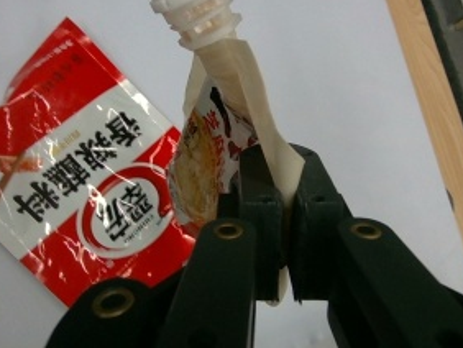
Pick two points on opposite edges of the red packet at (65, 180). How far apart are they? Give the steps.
Physical span ≈ 15.3 cm
Edge pixels: (2, 242), (148, 102)
Span in the image = √((148 − 2)² + (242 − 102)²) = 202 px
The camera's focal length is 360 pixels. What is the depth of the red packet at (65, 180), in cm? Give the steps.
Depth = focal length × physical span / span in the image = 360 × 15.3 / 202 = 27.3 cm
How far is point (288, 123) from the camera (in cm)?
36.4
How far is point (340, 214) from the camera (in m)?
0.078
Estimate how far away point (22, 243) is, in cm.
25.6
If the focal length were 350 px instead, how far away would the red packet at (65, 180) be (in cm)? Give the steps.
Depth = focal length × physical span / span in the image = 350 × 15.3 / 202 = 26.5 cm
